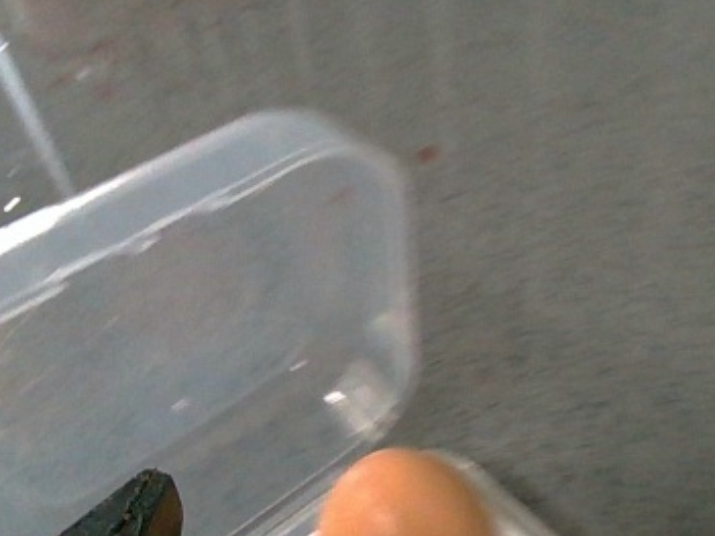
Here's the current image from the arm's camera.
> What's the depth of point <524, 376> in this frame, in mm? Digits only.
256
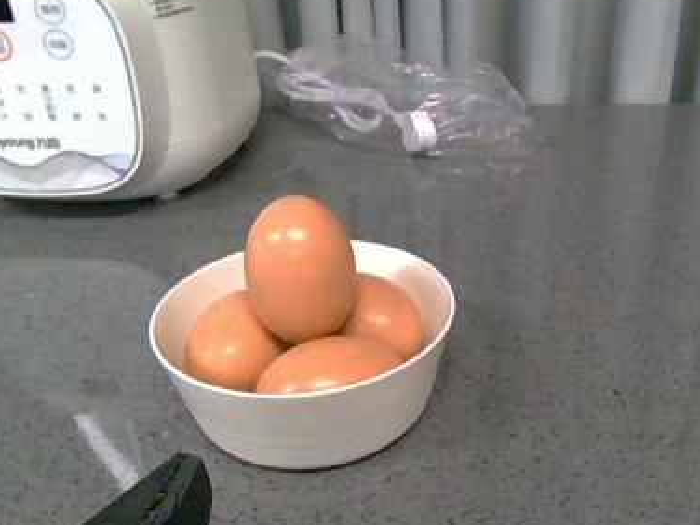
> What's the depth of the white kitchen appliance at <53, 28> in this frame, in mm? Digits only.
443
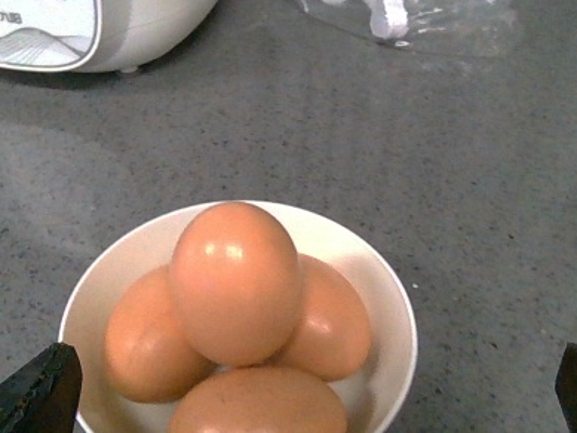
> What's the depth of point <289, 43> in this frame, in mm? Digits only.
451
